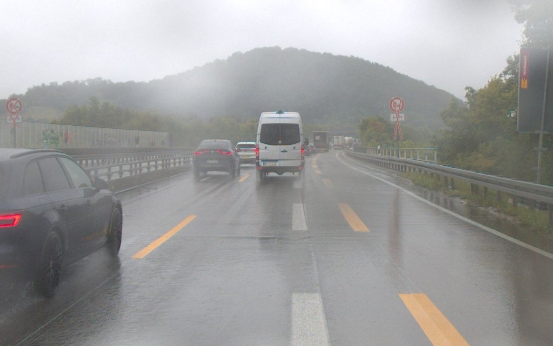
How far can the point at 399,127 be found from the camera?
3792 centimetres

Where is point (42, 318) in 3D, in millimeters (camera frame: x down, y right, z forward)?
(1206, -2042, 6799)

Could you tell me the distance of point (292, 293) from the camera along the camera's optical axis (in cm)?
807

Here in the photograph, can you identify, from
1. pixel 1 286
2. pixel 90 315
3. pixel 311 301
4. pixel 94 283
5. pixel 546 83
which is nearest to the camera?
pixel 1 286

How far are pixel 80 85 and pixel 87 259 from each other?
29572 millimetres

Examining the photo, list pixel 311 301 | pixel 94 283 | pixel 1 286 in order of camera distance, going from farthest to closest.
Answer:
1. pixel 94 283
2. pixel 311 301
3. pixel 1 286

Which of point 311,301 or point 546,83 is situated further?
point 546,83

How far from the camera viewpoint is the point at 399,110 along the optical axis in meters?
37.9

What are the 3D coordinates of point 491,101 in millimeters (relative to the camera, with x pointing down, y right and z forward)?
(-4164, 13271, 46875)

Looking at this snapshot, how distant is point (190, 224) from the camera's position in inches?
583

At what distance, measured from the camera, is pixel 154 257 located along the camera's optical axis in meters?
10.6

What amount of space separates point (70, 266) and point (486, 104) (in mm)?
40925

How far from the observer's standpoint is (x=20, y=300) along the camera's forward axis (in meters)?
6.42

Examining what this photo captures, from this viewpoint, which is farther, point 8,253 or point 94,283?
point 94,283

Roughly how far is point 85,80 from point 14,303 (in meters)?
32.2

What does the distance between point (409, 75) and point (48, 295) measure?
31.9m

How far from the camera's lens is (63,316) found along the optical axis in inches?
255

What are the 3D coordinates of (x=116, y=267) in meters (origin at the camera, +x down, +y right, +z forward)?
(1.09, -1.94, 9.37)

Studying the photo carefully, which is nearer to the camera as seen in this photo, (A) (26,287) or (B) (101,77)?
(A) (26,287)

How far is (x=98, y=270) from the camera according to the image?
9.02 m

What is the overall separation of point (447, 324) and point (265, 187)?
76.0 feet

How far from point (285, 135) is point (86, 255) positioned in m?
21.1

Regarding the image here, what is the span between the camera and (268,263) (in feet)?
97.6
